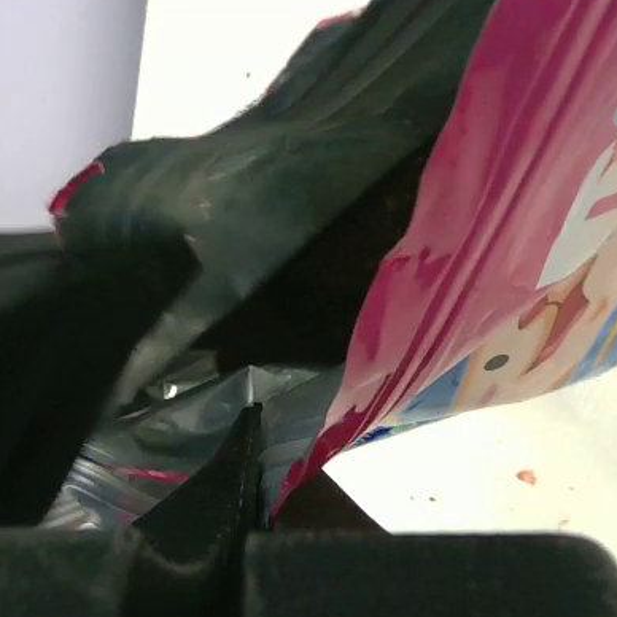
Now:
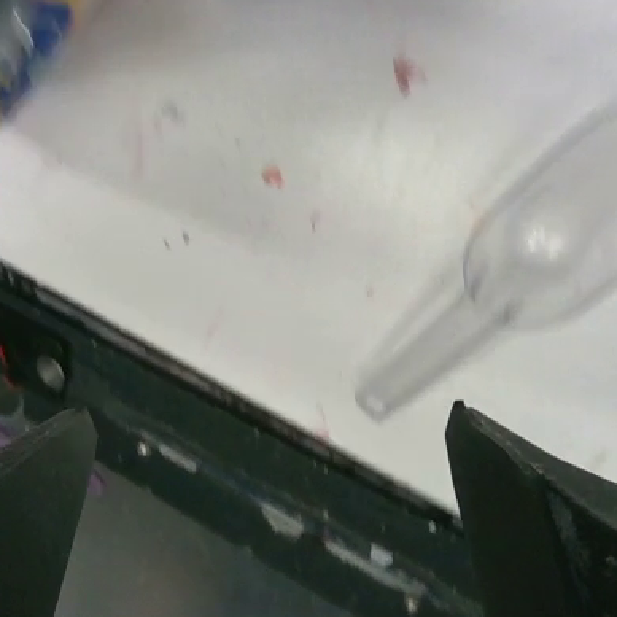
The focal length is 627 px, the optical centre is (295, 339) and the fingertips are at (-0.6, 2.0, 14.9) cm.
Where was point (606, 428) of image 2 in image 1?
out of view
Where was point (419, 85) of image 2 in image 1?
out of view
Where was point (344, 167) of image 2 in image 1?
[601, 489]
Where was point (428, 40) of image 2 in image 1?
out of view
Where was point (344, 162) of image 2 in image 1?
[601, 486]
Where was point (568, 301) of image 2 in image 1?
out of view
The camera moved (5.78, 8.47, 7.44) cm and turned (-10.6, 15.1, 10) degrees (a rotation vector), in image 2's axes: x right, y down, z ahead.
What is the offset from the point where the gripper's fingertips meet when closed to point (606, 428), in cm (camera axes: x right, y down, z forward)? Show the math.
Match in image 1: out of view, so can't triangulate
Depth ≈ 32.9 cm
Right of the camera ≈ 16.5 cm
Down from the camera ≈ 4.7 cm
Offset = (right, down, depth) - fingertips = (16.5, 4.7, 32.9) - (-0.6, 2.0, 14.9) = (17.1, 2.7, 18.0) cm
Between the fingers? no
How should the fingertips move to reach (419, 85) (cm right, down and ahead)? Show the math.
Match in image 1: out of view, so can't triangulate
Depth ≈ 29.7 cm
Right of the camera = (x - centre x) · depth / focal length = (419 - 295) · 29.7 / 627 = 5.9 cm
Down from the camera = (y - centre y) · depth / focal length = (85 - 339) · 29.7 / 627 = -12.0 cm
Offset = (right, down, depth) - fingertips = (5.9, -12.0, 29.7) - (-0.6, 2.0, 14.9) = (6.5, -14.0, 14.8) cm
Between the fingers? no
